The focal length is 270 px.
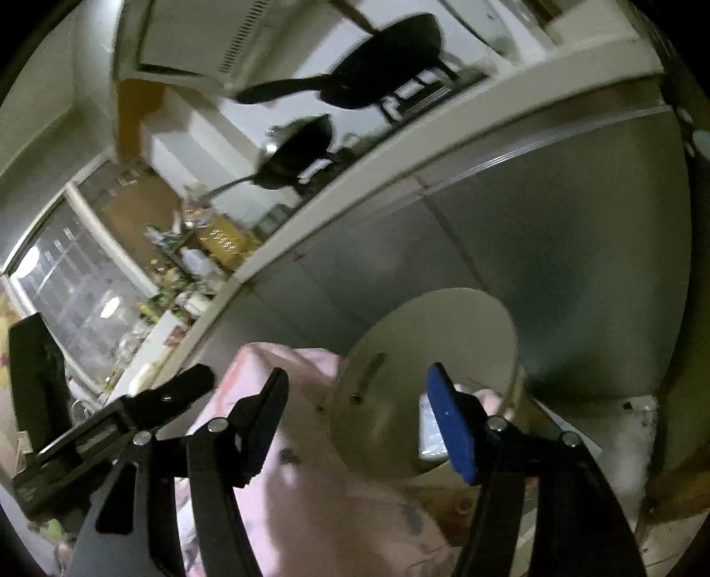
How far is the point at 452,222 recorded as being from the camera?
352 mm

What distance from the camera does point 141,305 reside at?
1.079 m

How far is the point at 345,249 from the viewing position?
0.513 metres

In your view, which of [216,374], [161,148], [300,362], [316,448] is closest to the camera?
[316,448]

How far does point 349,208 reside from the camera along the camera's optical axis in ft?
1.407

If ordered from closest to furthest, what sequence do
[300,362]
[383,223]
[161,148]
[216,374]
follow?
[383,223]
[300,362]
[216,374]
[161,148]

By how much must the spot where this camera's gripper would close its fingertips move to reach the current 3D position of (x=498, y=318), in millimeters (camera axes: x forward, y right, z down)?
(84, 120, -23)

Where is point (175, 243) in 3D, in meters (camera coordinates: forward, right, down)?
(1.054, -0.857, -0.280)

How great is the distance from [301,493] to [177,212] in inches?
53.62

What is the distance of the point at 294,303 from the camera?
2.708 feet

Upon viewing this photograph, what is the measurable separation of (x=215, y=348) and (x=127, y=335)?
68.6 cm

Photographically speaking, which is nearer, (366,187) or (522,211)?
(522,211)

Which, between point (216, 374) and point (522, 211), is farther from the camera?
point (216, 374)

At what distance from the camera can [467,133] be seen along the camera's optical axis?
0.245 m

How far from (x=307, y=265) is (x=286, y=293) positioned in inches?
8.28

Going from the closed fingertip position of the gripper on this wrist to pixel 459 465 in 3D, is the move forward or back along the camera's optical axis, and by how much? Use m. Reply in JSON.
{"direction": "back", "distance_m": 0.057}

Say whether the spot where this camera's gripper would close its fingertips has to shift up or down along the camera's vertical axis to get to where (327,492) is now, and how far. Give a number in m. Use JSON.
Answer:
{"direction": "down", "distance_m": 0.115}

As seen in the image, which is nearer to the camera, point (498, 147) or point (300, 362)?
point (498, 147)

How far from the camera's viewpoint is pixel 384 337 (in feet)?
1.131

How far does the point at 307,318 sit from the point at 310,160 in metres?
0.480

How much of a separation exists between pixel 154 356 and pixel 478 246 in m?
1.361

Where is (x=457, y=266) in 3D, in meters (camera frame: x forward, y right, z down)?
(0.408, 0.158, -0.057)

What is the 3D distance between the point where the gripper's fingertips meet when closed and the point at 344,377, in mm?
201

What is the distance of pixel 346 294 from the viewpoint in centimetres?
63.5

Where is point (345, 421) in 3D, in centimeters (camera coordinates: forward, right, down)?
(28.1, -1.3, 13.0)

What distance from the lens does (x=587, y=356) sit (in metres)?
0.387

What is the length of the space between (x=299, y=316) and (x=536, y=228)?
2.423 ft
